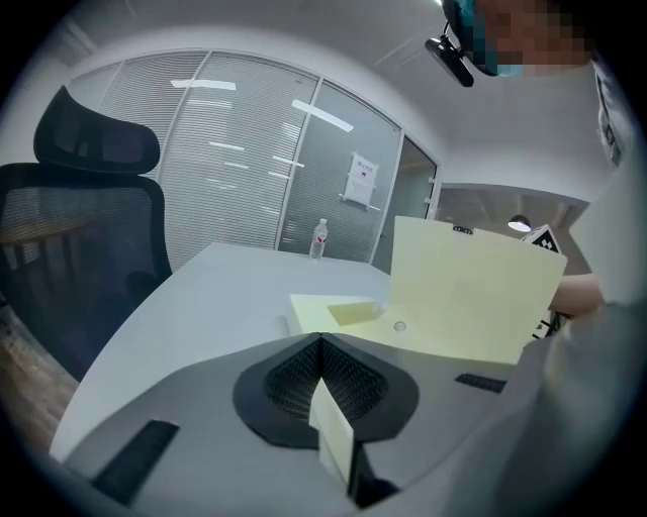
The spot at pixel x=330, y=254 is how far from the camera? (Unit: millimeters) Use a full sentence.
The estimated depth of the spot at pixel x=330, y=254 from the camera is 1520 mm.
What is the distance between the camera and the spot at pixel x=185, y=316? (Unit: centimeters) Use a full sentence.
Seen from the camera, the spot at pixel x=185, y=316 lies at a depth of 20.5 cm.
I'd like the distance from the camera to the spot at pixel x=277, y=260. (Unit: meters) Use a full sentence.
The z-distance from the camera to the spot at pixel x=277, y=260 is 0.670 m.
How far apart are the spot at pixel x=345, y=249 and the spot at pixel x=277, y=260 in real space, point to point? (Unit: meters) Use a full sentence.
The spot at pixel x=345, y=249 and the spot at pixel x=277, y=260 sit about 1.008 m from each other.
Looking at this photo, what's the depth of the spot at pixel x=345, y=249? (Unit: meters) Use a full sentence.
The spot at pixel x=345, y=249 is at a depth of 1.568 m.
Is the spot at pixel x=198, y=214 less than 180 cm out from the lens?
yep
